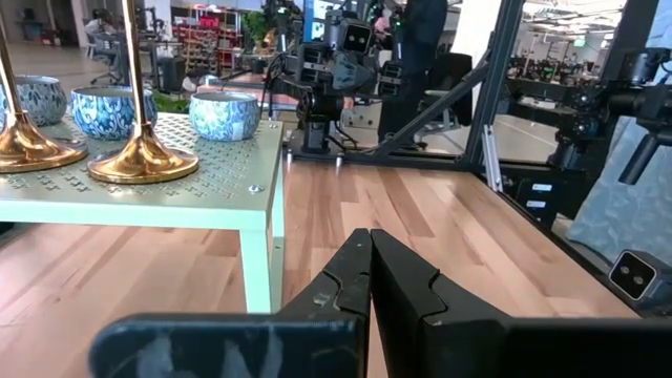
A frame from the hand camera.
* **the round patterned cup at pixel (225,114) position wrt fingertips:** Left 106 millimeters; up 19 millimeters; forward 195 millimeters
* **Wrist image vertical direction from the gripper axis for the low round cup at pixel (40,92):** Up
* **the low round cup at pixel (40,92) horizontal side vs hand:** Left
